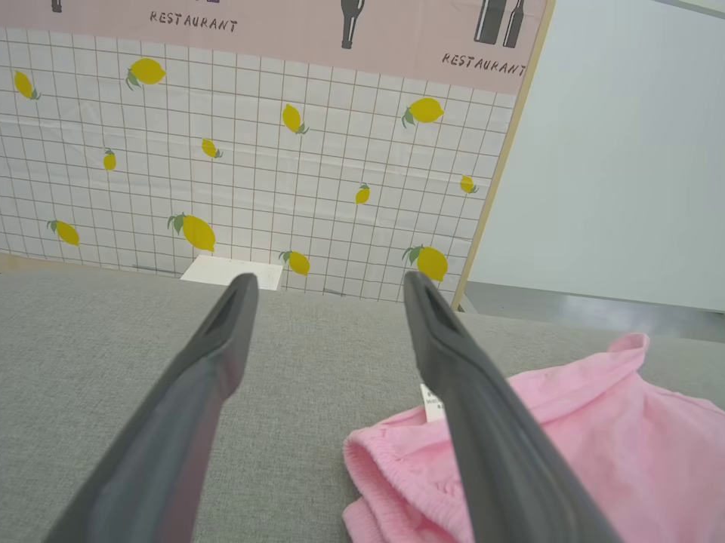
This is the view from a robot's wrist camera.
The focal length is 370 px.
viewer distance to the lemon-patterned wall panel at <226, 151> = 76.7 centimeters
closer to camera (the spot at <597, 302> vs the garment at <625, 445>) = the garment at <625, 445>
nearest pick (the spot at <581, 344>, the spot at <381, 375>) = the spot at <381, 375>
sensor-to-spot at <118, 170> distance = 76.3 centimeters
